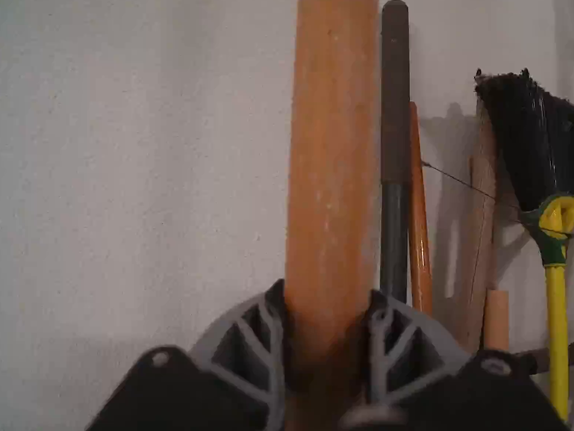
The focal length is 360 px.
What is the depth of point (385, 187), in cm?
40.3
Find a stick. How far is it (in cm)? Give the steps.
Pixel: (333, 144)
Opposite edges: (291, 142), (377, 145)
Span in pixels = √((377 - 291)² + (145 - 142)²) = 86 px
Real span ≈ 2.8 cm
Depth = focal length × real span / span in pixels = 360 × 2.8 / 86 = 11.7 cm
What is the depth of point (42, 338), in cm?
28.4
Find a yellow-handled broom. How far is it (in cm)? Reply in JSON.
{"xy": [549, 139], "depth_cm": 46.1}
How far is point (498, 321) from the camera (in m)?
0.418
